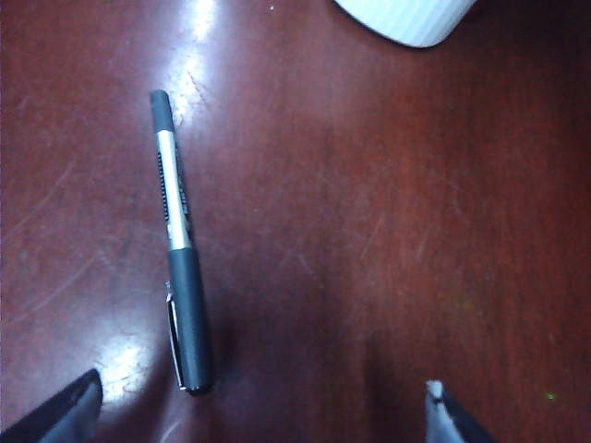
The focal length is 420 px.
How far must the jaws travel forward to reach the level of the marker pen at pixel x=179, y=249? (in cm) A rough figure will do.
About 9 centimeters, forward only.

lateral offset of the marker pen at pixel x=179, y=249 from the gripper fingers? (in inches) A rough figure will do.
Around 2 inches to the left.

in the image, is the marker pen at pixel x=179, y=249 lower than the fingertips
No.

